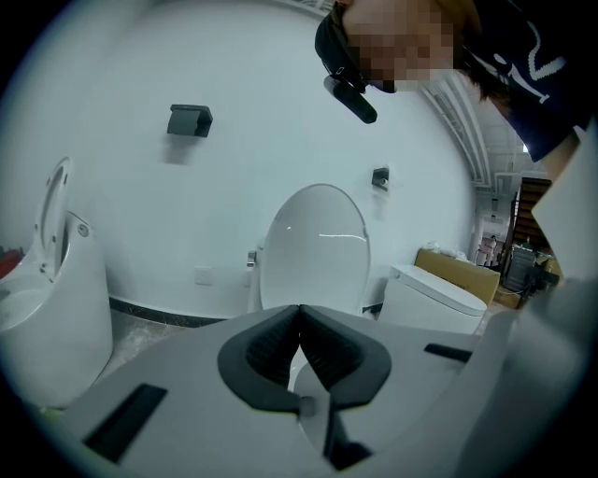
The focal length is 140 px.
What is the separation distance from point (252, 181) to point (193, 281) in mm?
589

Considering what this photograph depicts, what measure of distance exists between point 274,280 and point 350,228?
295mm

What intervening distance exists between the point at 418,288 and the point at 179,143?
1.574 metres

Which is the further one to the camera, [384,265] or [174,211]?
[384,265]

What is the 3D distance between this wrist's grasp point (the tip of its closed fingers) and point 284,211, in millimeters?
309

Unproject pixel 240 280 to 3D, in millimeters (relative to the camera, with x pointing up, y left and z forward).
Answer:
(-225, 302, 691)

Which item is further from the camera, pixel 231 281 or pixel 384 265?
pixel 384 265

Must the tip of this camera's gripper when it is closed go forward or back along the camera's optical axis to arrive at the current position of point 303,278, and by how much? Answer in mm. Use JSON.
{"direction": "forward", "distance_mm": 293}

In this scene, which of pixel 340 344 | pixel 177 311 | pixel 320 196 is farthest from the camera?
pixel 177 311

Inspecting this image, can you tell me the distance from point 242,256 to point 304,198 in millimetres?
450

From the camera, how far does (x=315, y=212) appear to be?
41.8 centimetres

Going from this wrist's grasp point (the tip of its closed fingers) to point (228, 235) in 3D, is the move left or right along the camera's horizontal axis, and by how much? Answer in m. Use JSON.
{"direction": "left", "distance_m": 0.344}

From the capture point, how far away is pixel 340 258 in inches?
17.32

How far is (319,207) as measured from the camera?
42.3 centimetres

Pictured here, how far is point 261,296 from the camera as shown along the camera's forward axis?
0.365 meters

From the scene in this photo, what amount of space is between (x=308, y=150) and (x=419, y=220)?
127.3cm

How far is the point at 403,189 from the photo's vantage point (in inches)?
39.36

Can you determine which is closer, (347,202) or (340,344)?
(340,344)

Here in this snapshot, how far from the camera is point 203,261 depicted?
616 millimetres

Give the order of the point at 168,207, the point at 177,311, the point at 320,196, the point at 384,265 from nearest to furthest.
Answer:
the point at 320,196 → the point at 168,207 → the point at 177,311 → the point at 384,265

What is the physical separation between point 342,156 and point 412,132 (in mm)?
1011

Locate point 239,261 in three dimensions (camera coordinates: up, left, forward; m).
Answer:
(-0.122, 0.295, 0.674)

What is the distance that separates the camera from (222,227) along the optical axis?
62.2 centimetres

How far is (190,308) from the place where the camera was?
62.3 cm

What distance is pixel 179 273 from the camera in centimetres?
58.4

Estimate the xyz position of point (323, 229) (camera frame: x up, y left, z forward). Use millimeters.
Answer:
(26, -77, 425)

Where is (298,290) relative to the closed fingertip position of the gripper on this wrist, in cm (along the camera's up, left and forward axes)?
(-10.3, 0.8, 28.9)
